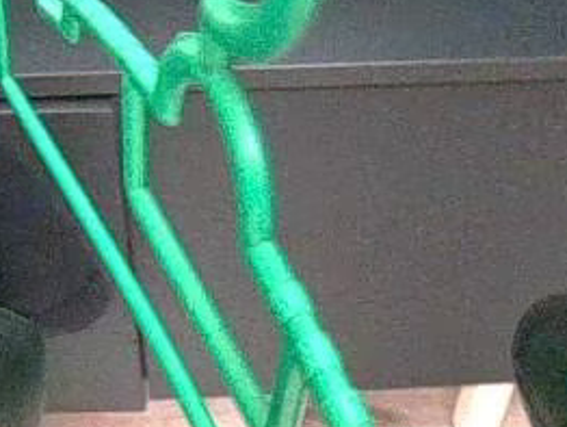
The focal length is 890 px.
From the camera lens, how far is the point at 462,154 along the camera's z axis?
1.951 feet

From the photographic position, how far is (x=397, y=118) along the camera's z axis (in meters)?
0.57

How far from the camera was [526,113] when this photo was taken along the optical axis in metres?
0.58

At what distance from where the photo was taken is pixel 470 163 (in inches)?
23.70

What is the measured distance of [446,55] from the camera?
54.4 cm

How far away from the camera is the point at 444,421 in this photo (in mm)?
1005

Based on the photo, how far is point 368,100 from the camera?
1.819 ft
